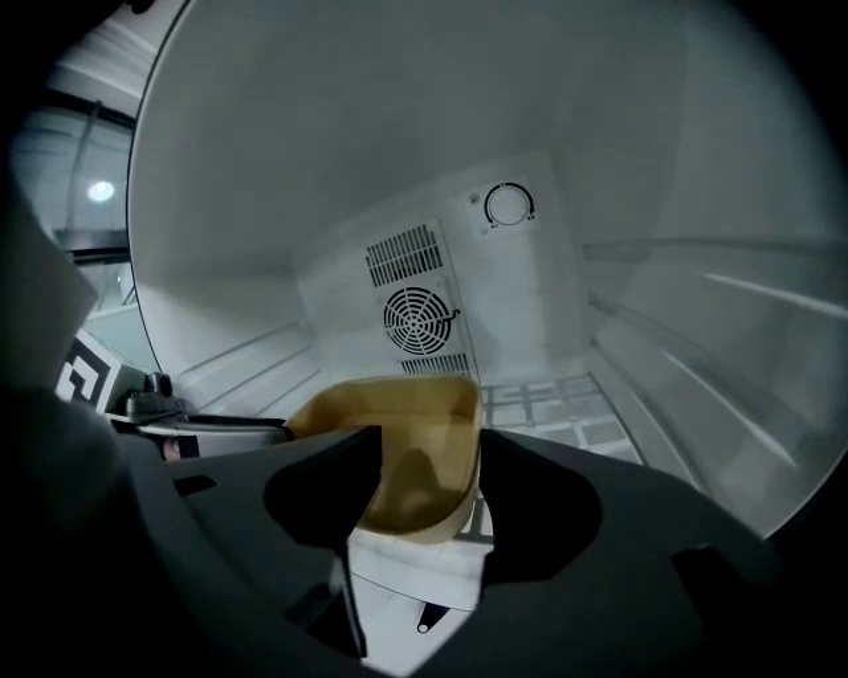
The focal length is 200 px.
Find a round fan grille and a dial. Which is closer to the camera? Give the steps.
Round fan grille: at (420, 321), depth: about 21.7 cm
Dial: at (506, 205), depth: about 16.2 cm
Comparison: 16.2 < 21.7
Closer: dial
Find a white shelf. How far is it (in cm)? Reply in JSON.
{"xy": [555, 404], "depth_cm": 15.7}
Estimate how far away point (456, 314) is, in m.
0.210
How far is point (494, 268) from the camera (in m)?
0.187
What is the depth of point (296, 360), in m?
0.256
